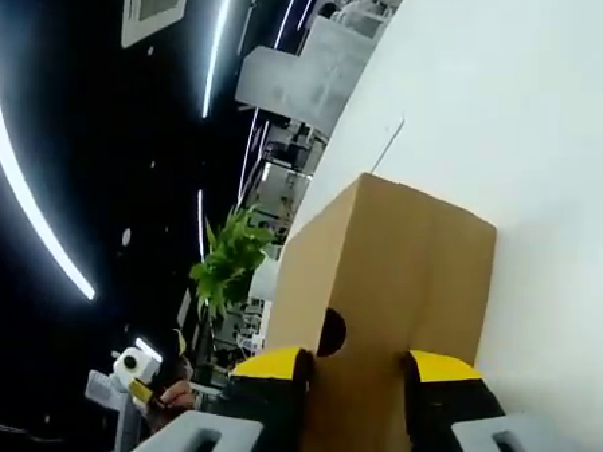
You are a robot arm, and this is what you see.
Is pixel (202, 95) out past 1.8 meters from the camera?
yes
